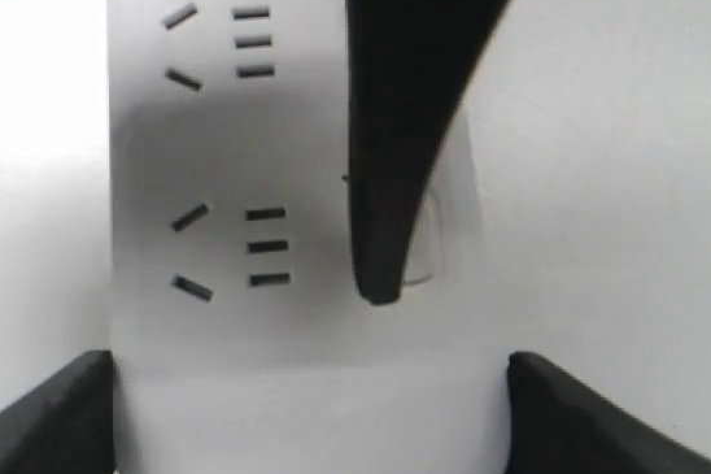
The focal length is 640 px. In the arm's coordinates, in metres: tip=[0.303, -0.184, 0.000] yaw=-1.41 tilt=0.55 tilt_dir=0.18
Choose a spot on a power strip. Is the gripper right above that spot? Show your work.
Power strip: at (310, 414)
Going straight down, the gripper lands at: (316, 424)
Offset right in the image ≈ -0.002 m
Offset up in the image ≈ 0.002 m
Image right, in the arm's axes = (cos(yaw), sin(yaw)) = (cos(-1.41), sin(-1.41)) = (0.160, -0.987)
Image up, in the arm's axes = (-sin(yaw), cos(yaw)) = (0.987, 0.160)
Move = offset right × image right + offset up × image up = -0.002 × (0.160, -0.987) + 0.002 × (0.987, 0.160) = (0.002, 0.002) m
New position = tip + move = (0.303, -0.184) + (0.002, 0.002) = (0.305, -0.182) m
Distance to move = √(0.002² + 0.002²) = 0.003 m
Lined up (within 0.02 m)? 0.003 < 0.02, so yes
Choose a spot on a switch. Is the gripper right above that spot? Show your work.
Switch: at (430, 249)
Going straight down, the gripper lands at: (316, 424)
Offset right in the image ≈ 0.019 m
Offset up in the image ≈ 0.030 m
Image right, in the arm's axes = (cos(yaw), sin(yaw)) = (cos(-1.41), sin(-1.41)) = (0.160, -0.987)
Image up, in the arm's axes = (-sin(yaw), cos(yaw)) = (0.987, 0.160)
Move = offset right × image right + offset up × image up = 0.019 × (0.160, -0.987) + 0.030 × (0.987, 0.160) = (0.033, -0.014) m
New position = tip + move = (0.303, -0.184) + (0.033, -0.014) = (0.336, -0.198) m
Distance to move = √(0.033² + (-0.014)²) = 0.036 m
Lined up (within 0.02 m)? 0.036 ≥ 0.02, so no
